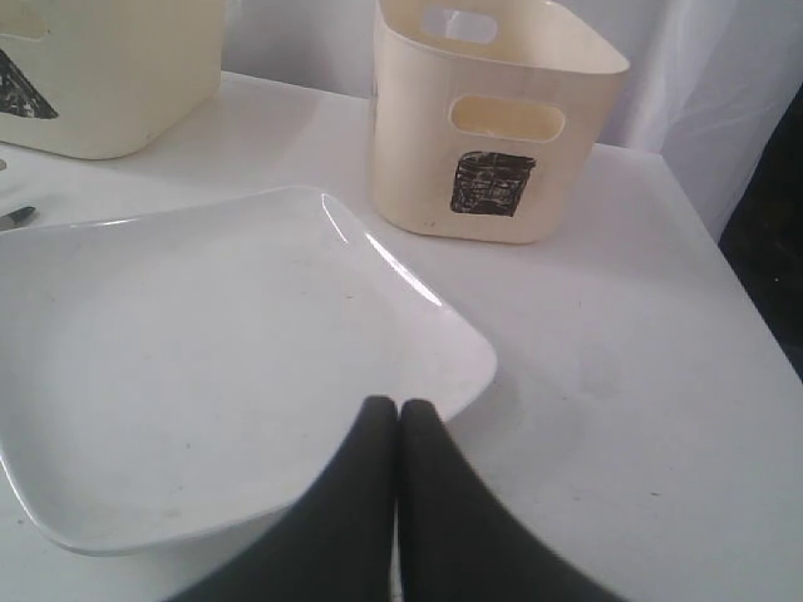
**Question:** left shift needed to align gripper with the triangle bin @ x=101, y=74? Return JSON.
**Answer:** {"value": true}

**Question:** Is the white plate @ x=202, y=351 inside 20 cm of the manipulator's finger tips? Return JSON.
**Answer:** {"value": false}

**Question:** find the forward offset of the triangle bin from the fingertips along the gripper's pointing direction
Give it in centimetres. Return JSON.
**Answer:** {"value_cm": 38.1}

